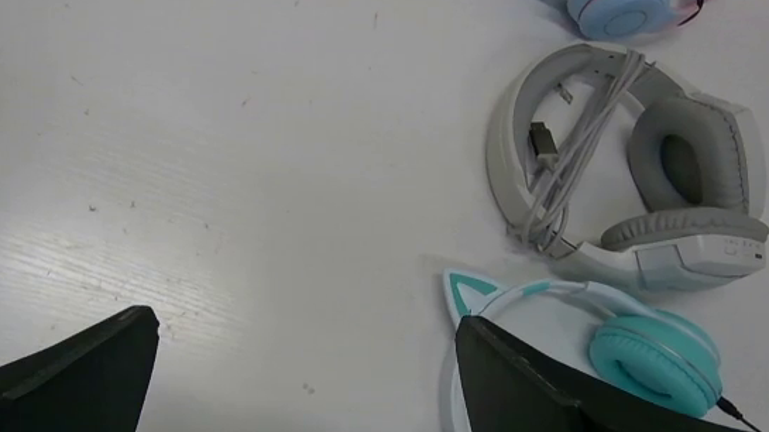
Query: will need to grip the headphones located at x=694, y=148, how wide is it
A) 20.1 cm
B) 34.4 cm
Result: A
Query: What depth does the camera see the headphones located at x=694, y=148 at?
A) 41.3 cm
B) 77.3 cm
Result: A
